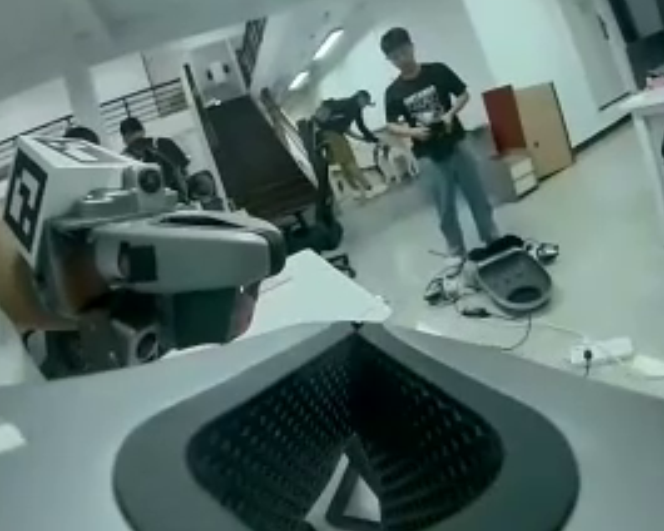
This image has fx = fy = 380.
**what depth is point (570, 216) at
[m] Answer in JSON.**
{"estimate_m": 2.355}

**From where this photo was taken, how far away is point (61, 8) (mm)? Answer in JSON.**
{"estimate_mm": 2311}

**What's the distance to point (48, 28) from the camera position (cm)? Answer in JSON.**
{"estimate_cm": 252.6}

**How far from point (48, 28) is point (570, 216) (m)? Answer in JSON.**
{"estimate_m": 4.575}

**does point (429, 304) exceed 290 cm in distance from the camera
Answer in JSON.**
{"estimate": false}

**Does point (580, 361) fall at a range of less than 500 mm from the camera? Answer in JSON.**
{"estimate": false}

